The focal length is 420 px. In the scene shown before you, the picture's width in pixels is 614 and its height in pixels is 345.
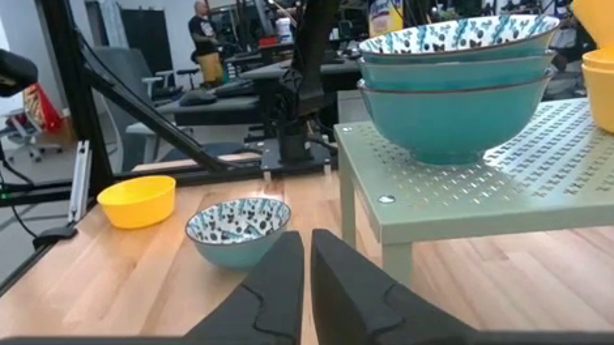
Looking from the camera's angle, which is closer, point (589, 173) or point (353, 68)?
point (589, 173)

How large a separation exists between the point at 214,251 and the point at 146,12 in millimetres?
6115

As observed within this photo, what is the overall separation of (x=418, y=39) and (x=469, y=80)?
0.099 m

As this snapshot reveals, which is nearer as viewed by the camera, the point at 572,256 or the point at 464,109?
the point at 464,109

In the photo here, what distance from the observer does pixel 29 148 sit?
4.509 metres

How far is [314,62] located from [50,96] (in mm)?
5078

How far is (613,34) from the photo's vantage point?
321 millimetres

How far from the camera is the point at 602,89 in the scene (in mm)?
309

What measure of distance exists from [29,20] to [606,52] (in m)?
5.729

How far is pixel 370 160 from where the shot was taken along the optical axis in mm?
313

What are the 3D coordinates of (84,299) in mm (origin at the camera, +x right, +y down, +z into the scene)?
(-244, 140, 440)

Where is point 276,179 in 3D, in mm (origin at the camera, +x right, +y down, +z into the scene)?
(-56, 13, 750)

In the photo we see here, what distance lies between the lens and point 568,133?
0.333m

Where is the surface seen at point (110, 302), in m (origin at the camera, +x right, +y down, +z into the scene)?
(-0.210, 0.139, 0.431)

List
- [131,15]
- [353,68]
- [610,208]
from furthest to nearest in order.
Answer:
[131,15]
[353,68]
[610,208]

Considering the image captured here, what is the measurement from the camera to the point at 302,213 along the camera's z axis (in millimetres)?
607

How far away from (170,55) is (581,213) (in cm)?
618.1

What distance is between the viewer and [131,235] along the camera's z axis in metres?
0.586

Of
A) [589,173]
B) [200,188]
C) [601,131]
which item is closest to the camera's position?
[589,173]

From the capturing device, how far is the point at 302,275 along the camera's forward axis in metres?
0.080

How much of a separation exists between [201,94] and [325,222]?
33.57 inches

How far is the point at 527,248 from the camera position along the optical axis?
18.52 inches

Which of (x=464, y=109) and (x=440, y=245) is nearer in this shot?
(x=464, y=109)
